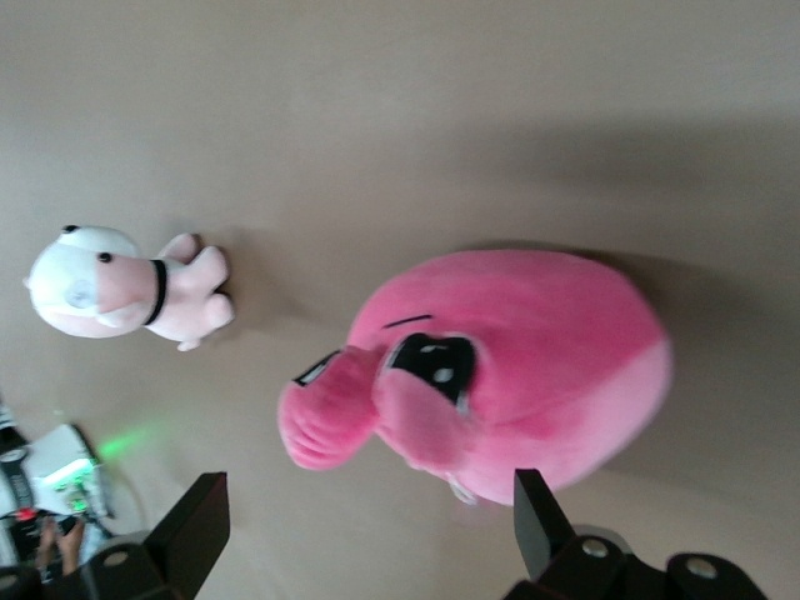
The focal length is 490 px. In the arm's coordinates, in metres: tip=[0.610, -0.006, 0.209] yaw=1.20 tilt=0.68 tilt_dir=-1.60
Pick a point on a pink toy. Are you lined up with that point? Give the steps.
Pink toy: at (511, 369)
Going straight down, the gripper lands at: (423, 434)
Gap right in the picture ≈ 0.016 m
Gap up in the picture ≈ 0.016 m
Picture right, in the arm's axes = (cos(yaw), sin(yaw)) = (cos(1.20), sin(1.20)) = (0.362, 0.932)
Picture up, in the arm's axes = (-sin(yaw), cos(yaw)) = (-0.932, 0.362)
Move = gap right · picture right + gap up · picture up = 0.016 · (0.362, 0.932) + 0.016 · (-0.932, 0.362) = (-0.009, 0.021) m
Goal = tip + move = (0.610, -0.006) + (-0.009, 0.021) = (0.601, 0.015) m
Distance to move = √((-0.009)² + 0.021²) = 0.023 m
Lined up (within 0.02 m)? 0.023 ≥ 0.02, so no
